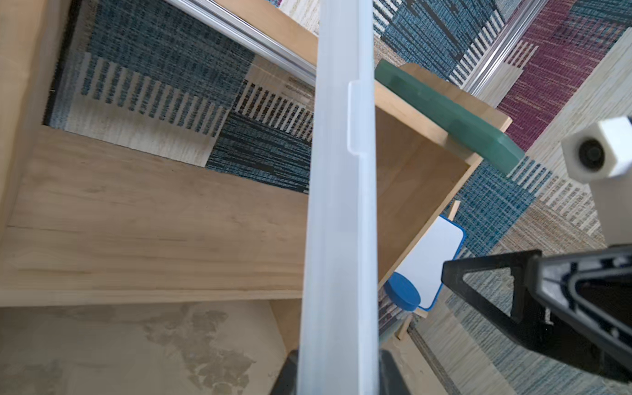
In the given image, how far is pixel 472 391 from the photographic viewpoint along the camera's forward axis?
0.720 metres

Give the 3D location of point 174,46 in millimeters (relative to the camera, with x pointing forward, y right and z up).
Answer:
(485, -212, 216)

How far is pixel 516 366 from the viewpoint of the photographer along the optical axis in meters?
0.655

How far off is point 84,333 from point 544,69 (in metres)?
0.975

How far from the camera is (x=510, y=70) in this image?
2.422ft

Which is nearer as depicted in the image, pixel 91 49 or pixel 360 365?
pixel 360 365

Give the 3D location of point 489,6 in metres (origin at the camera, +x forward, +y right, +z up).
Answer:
(0.673, 0.404, 0.417)

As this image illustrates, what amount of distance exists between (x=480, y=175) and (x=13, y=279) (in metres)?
0.828

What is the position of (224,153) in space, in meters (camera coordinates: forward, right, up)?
(0.629, -0.180, 0.083)

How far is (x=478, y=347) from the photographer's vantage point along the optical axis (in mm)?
722

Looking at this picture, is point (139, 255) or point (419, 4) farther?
point (419, 4)

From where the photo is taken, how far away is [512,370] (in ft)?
2.165

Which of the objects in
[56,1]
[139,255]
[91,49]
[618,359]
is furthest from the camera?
[91,49]

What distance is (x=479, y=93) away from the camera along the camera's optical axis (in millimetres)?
795

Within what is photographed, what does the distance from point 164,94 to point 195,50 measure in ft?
0.276

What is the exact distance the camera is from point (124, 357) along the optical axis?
0.414 m

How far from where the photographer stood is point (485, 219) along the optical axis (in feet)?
2.397

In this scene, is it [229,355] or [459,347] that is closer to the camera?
[229,355]

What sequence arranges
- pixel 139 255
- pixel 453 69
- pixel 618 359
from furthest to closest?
1. pixel 453 69
2. pixel 139 255
3. pixel 618 359

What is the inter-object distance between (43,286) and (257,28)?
7.93 inches

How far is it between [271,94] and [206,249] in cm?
36.8

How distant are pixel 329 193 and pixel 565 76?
83.1cm

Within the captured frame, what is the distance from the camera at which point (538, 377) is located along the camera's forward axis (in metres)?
0.621
